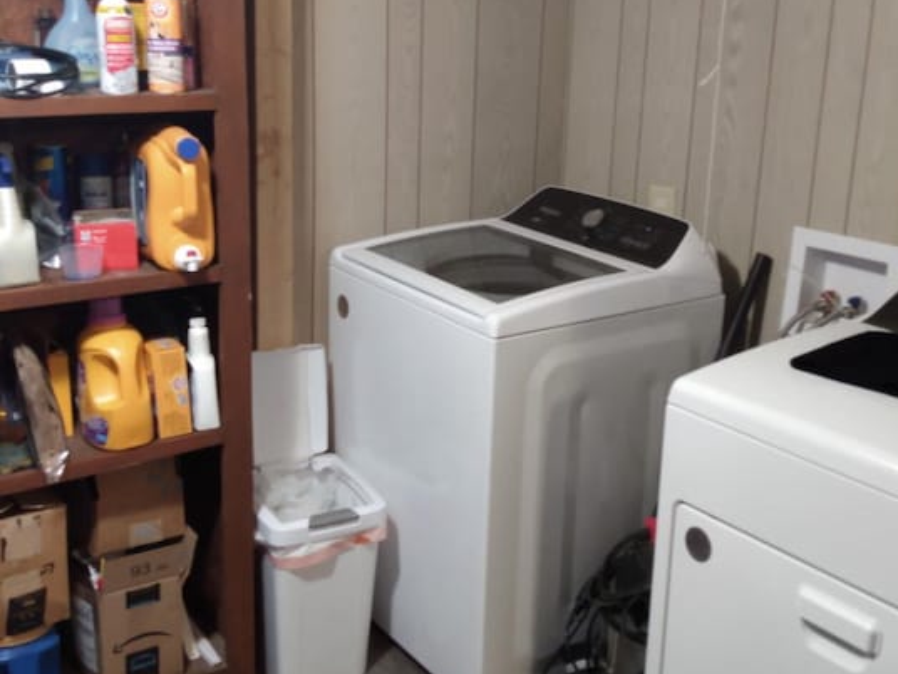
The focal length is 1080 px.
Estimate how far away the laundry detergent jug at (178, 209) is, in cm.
196.7
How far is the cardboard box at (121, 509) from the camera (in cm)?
211.1
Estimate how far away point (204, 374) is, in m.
2.08
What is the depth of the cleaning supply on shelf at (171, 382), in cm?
204.7
